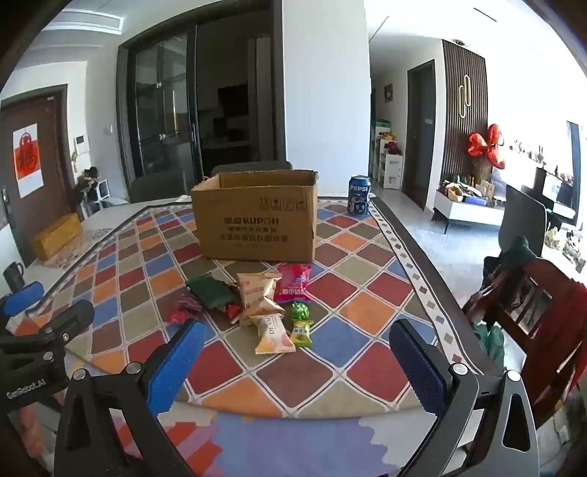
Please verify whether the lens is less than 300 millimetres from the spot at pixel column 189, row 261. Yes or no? No.
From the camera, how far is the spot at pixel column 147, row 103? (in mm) 1352
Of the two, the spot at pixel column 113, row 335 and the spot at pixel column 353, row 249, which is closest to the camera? spot at pixel column 113, row 335
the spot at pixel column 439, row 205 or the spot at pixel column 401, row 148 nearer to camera spot at pixel column 439, row 205
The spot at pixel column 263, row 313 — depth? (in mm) 305
